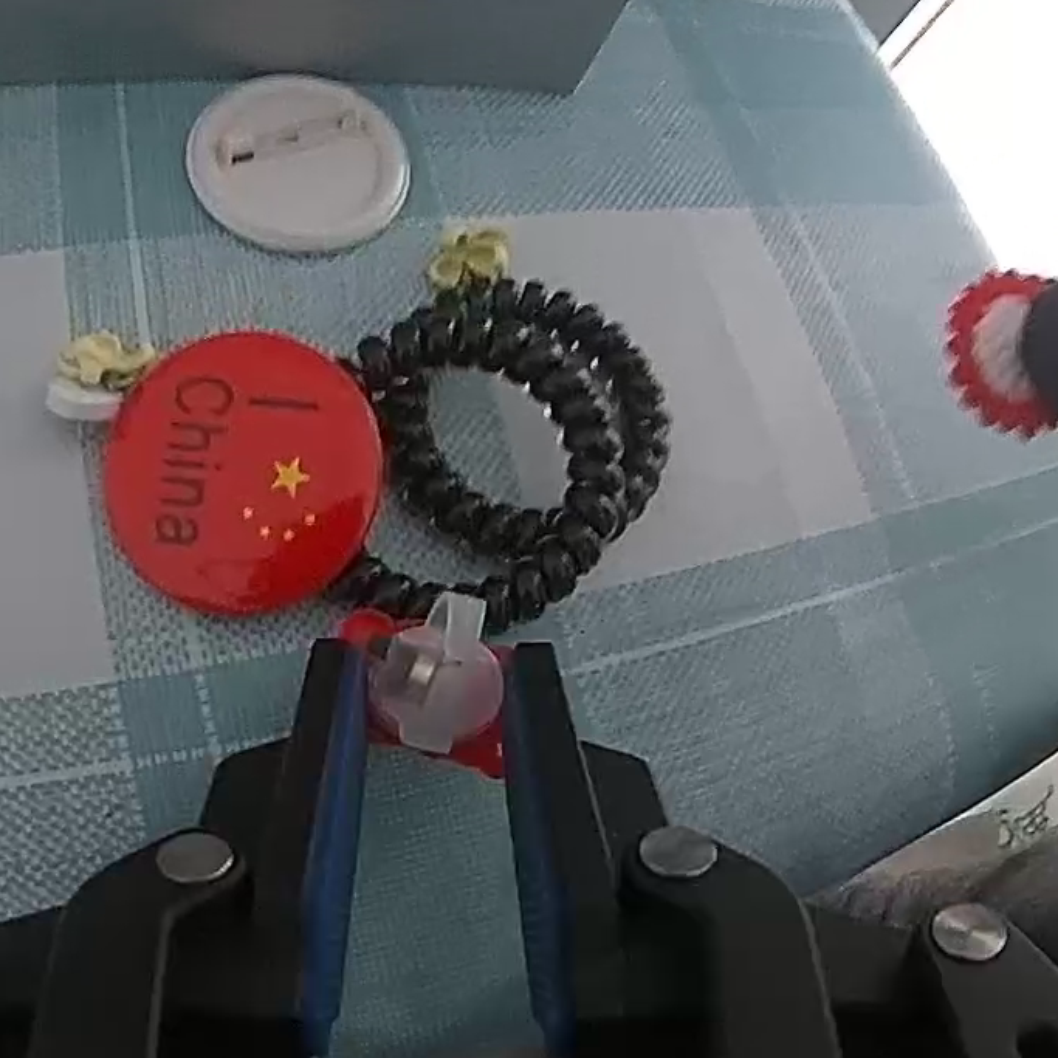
(1) Suppose scene points in front of the lens get negative z values. Which object's z is the minimum of the two, the white badge at [298, 163] or the red flower clip?
Solution: the white badge
(2) Would moving the red flower clip a bit to the right, as the camera sees it, bring it sideways closer to the red China badge at [243, 473]?
Solution: no
(3) If the camera moved only as far as the red flower clip is away, would it still fall short of the white badge at [298, 163]?
Solution: yes
(4) Keeping the red China badge at [243, 473] visible while masking the red flower clip, from which side of the image should a card slide in: right or left?
Solution: right
(5) Trimming the picture strip by strip from its top, does the red flower clip survive longer than the red China badge at [243, 473]?
Solution: yes
